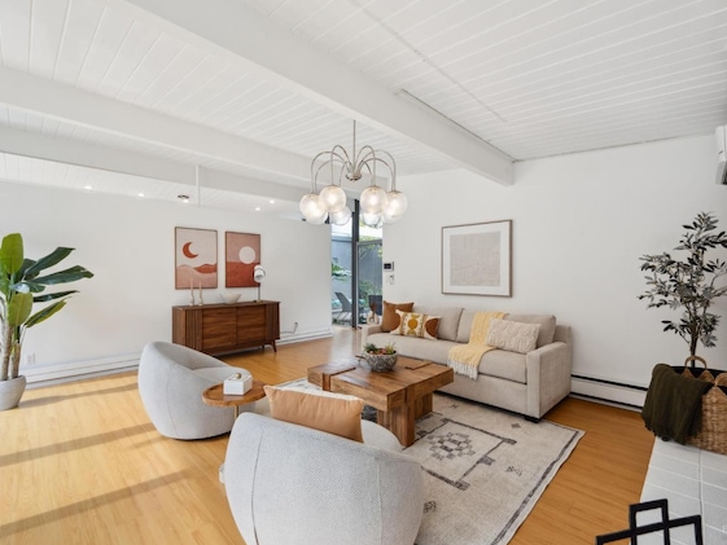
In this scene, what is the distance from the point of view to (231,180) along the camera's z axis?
5.02 meters

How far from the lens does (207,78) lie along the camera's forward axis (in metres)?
2.52

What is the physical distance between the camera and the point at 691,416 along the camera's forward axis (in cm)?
247

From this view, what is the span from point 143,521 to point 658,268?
4393mm

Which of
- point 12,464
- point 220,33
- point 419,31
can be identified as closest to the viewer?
point 220,33

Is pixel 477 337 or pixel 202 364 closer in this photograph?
pixel 202 364

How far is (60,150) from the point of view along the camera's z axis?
3.61 metres

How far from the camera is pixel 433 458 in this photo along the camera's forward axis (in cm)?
265

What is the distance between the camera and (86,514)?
79.1 inches

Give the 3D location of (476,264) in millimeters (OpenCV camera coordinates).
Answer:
(1491, -105, 4806)

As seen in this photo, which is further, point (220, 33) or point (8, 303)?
point (8, 303)

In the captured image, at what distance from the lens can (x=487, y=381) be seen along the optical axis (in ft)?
11.6

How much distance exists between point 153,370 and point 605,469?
349 cm

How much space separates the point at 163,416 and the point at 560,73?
3.89m

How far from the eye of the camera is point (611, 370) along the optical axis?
3.85 meters

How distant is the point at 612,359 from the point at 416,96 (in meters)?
3.35

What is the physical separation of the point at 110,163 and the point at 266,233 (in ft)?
9.64

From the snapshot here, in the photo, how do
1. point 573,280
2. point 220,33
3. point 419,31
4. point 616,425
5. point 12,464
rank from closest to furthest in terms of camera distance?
point 220,33, point 419,31, point 12,464, point 616,425, point 573,280

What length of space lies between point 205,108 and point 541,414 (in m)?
4.01

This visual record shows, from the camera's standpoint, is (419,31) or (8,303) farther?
(8,303)

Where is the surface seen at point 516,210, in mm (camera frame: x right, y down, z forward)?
(1888, -773, 4495)

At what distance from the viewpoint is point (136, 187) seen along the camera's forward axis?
15.7 ft

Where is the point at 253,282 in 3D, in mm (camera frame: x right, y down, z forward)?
(-2042, 189, 6514)
